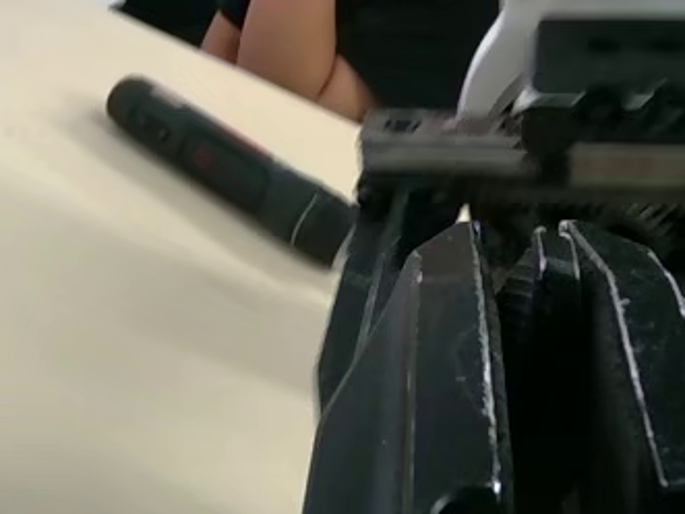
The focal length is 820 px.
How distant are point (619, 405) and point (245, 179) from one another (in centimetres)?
42.5

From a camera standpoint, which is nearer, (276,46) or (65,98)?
(65,98)

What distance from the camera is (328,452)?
0.210ft

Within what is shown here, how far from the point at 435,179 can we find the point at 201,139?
372mm

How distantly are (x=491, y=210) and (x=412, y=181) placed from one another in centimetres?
1.4

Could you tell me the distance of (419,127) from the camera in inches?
5.18

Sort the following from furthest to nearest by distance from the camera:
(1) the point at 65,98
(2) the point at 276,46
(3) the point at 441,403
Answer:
(2) the point at 276,46
(1) the point at 65,98
(3) the point at 441,403

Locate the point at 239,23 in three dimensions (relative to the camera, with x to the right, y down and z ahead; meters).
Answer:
(-0.113, -0.256, 0.906)

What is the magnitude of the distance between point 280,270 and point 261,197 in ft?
0.158

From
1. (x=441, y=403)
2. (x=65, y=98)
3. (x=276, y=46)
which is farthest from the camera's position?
(x=276, y=46)

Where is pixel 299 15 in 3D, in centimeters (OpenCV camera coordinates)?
(-4.6, -25.3, 85.8)

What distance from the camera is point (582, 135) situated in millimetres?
116

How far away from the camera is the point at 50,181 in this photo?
0.432 metres

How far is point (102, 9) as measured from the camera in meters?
0.712

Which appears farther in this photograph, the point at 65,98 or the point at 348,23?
the point at 348,23

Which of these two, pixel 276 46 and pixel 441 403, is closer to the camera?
pixel 441 403

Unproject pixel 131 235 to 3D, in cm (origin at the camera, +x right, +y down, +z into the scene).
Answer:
(-10.3, -1.2, 42.3)

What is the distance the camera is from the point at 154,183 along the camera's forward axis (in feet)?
1.549

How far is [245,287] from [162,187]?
0.284 ft

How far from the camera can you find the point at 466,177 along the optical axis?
0.422ft

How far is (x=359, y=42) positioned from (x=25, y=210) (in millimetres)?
536

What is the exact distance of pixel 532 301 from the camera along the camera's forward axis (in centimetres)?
7.5

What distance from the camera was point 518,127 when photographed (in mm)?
121
